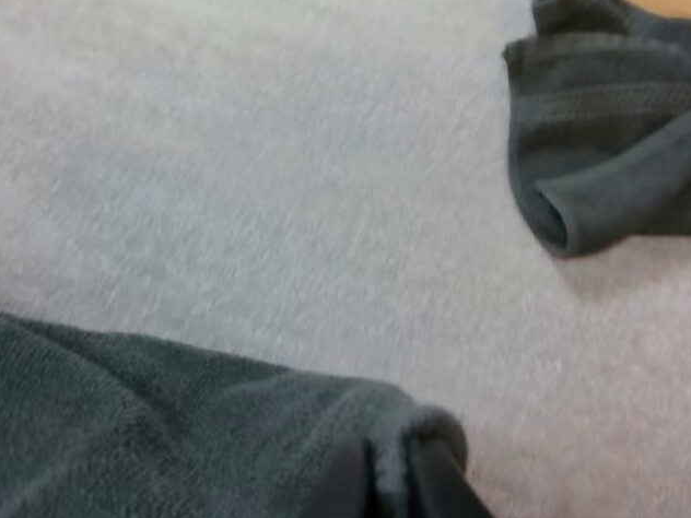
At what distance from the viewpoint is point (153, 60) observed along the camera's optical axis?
0.566m

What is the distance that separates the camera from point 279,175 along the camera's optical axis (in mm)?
511

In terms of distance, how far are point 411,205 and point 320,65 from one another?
15.4 cm

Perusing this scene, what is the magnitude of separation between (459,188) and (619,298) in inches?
5.38

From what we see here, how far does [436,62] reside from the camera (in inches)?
21.77

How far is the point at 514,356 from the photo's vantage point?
44.1 centimetres

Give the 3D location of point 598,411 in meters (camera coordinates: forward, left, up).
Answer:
(0.424, -0.161, -0.097)

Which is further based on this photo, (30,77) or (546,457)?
(30,77)

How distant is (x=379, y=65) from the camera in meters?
0.554

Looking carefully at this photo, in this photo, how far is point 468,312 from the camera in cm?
45.6

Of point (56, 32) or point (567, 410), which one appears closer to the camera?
point (567, 410)

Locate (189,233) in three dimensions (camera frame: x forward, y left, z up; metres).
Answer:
(0.492, 0.114, 0.019)

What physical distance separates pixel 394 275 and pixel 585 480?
179 millimetres

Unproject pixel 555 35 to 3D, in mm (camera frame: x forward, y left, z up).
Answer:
(525, -165, 175)

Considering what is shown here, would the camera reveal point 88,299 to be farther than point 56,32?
No

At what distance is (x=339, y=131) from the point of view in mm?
527

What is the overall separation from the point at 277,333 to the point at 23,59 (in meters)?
0.335

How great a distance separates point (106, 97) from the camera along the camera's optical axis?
551 mm

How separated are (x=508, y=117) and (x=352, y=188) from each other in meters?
0.138

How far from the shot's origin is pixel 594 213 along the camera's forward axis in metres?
0.452

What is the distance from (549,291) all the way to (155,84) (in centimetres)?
35.3
